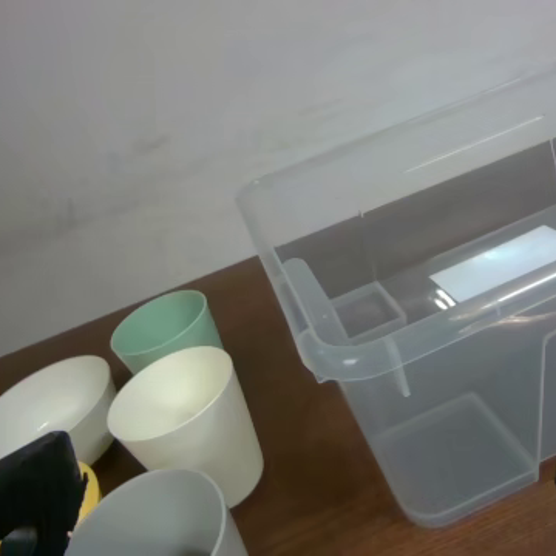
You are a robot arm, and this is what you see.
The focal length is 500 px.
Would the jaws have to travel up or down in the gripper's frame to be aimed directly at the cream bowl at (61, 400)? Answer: down
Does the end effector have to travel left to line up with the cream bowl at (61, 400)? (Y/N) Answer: Y
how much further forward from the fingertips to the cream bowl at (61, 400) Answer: 27.7 cm
